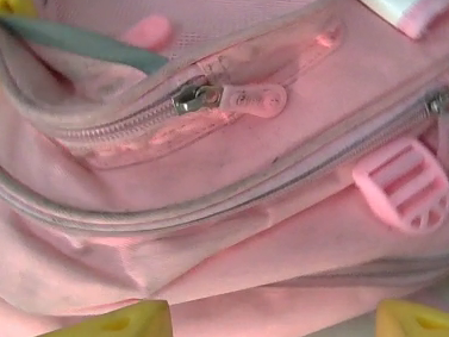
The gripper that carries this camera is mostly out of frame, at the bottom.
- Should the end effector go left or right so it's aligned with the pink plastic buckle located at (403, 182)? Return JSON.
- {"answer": "right"}
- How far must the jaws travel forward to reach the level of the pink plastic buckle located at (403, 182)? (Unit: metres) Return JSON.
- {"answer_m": 0.089}
